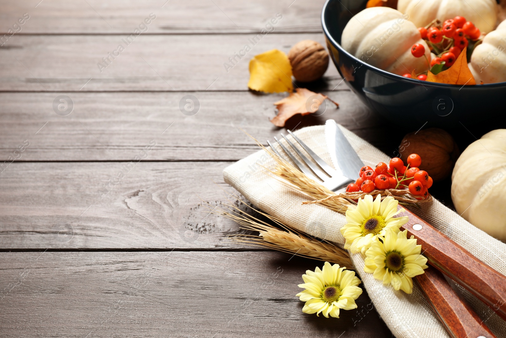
1. what is distance of the yellow chrysanthemum flower @ 371,222 to the camera
I need it in centimeters.
I'd say 39 cm.
2. Measure how much further back the walnut @ 308,60 is relative to the metal fork @ 311,167. I need it in centimeters.
Looks like 11 cm.
3. Can you tell if the white pumpkin @ 384,40 is more than 100 cm away from the camera? Write 1 for yes and 0 for no.
0
4. What is the direct line distance between the walnut @ 308,60 and the yellow chrysanthemum flower @ 371,222 in centimeters?
24 cm or so.
